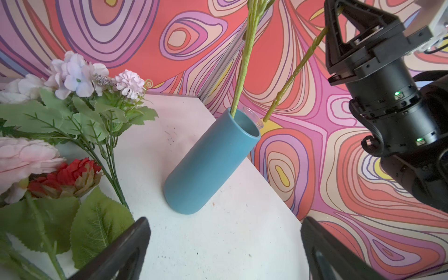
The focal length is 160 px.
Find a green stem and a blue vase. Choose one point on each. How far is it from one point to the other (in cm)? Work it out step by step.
Green stem: pixel (41, 228), depth ~ 16.8 cm
Blue vase: pixel (218, 153), depth ~ 24.6 cm
Offset across the image ~ 20.0 cm
Depth offset = 24.6 - 16.8 = 7.8 cm
Total distance = sqrt(offset across the image**2 + depth offset**2) = sqrt(20.0**2 + 7.8**2) = 21.5 cm
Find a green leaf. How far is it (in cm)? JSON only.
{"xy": [103, 219], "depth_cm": 19.5}
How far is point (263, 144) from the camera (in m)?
0.70
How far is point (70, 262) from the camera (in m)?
0.19
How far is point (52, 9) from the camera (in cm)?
28.0
